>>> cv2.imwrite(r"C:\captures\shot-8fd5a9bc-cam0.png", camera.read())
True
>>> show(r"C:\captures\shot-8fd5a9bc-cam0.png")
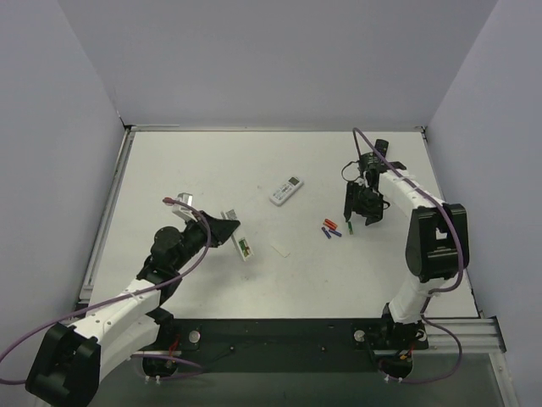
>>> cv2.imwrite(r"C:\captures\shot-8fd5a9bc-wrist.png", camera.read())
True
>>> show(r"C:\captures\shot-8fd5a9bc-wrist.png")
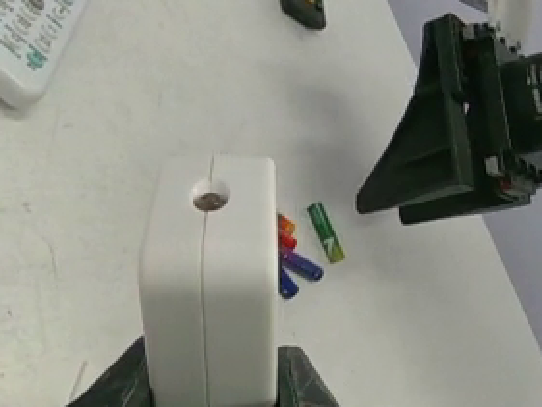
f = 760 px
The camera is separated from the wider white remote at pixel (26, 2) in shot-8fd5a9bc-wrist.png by 364 millimeters.
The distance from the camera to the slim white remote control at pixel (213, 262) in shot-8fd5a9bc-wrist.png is 102 millimeters.
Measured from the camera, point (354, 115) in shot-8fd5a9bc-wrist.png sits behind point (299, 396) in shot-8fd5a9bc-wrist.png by 545 millimeters.
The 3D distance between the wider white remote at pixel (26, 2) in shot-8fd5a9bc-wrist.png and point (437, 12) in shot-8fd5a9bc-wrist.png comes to 585 millimeters.
